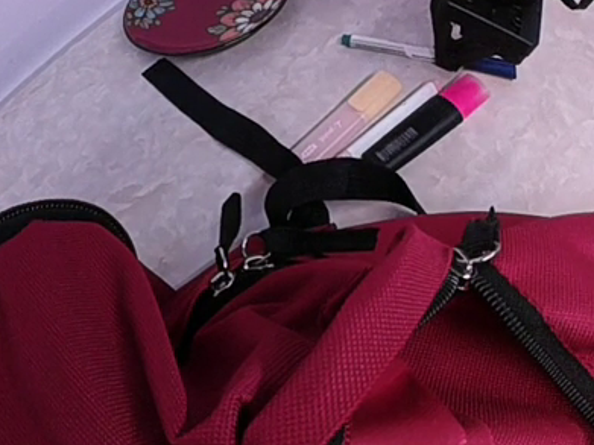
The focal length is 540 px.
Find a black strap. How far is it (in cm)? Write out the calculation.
Pixel: (345, 178)
Endpoints: (266, 196), (404, 183)
Apparent span = sqrt((404 - 266)^2 + (196 - 183)^2) = 139 px
Real span: about 8.5 cm
Distance from the camera = focal length * real span / apparent span = 540 * 8.5 / 139 = 33.0 cm
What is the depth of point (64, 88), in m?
0.477
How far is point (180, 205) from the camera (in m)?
0.381
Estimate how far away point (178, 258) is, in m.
0.360
